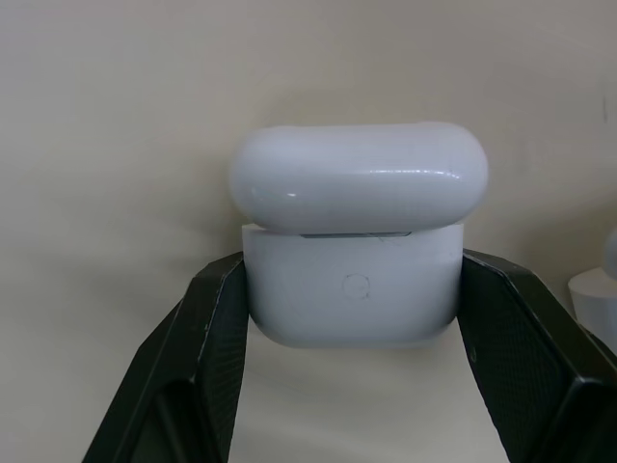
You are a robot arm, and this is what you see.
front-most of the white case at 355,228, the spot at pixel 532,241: The white case at 355,228
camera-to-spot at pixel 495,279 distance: 0.074 meters
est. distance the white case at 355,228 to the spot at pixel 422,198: 0.014 meters
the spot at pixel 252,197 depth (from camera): 0.072 meters
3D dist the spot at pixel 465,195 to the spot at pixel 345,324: 0.037 meters
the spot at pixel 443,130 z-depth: 0.073 meters
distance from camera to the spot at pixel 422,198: 0.069 meters
